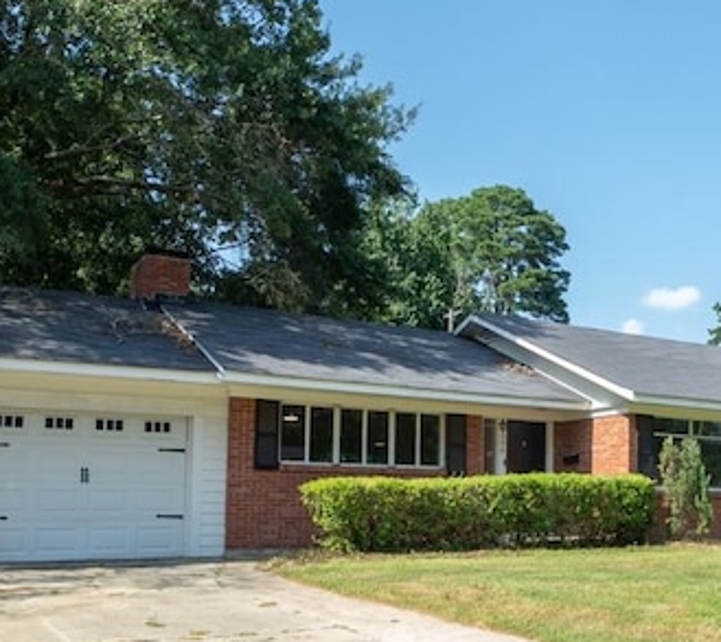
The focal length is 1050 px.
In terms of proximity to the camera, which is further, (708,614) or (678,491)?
(678,491)

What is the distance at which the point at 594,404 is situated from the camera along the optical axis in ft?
60.0

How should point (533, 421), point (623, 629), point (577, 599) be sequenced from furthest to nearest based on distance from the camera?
point (533, 421) > point (577, 599) > point (623, 629)

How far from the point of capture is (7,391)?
14803mm

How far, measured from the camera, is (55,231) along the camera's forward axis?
22572mm

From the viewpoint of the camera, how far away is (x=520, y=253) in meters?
57.3

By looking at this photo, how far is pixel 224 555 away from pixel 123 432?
228cm

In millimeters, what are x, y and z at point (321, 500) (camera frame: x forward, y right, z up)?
(14698, -524, -2494)

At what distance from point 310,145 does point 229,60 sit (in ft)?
9.16

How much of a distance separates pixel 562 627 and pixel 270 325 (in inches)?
449

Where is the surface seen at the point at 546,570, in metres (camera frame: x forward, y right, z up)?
(12.00, 2.17, -2.91)

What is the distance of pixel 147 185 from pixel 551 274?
3786cm

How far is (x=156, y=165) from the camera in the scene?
21162 mm

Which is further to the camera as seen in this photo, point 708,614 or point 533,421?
point 533,421

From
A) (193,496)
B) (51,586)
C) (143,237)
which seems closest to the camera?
(51,586)

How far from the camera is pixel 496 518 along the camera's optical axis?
50.4 feet

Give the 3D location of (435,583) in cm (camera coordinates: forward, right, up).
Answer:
(1070, 77, -269)

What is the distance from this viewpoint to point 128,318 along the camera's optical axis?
1755 cm

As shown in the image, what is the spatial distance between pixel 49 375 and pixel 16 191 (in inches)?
184

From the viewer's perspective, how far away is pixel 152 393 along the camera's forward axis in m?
15.5

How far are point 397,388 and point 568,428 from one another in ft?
13.8

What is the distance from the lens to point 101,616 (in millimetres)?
9288
